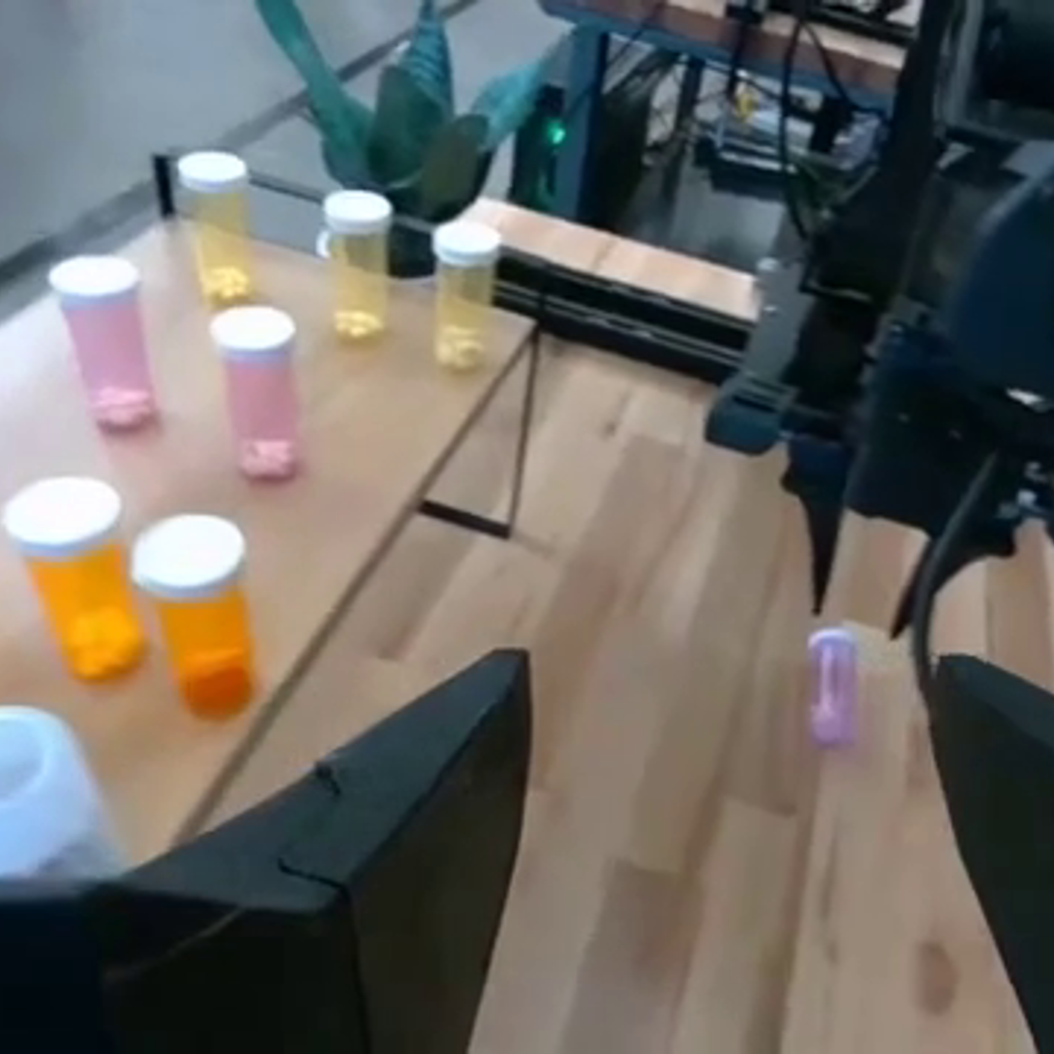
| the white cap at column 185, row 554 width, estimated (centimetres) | 2.8 |
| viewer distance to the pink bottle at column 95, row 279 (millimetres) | 332 |
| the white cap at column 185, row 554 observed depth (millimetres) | 250 |
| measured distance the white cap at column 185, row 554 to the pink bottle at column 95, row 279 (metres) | 0.145 |
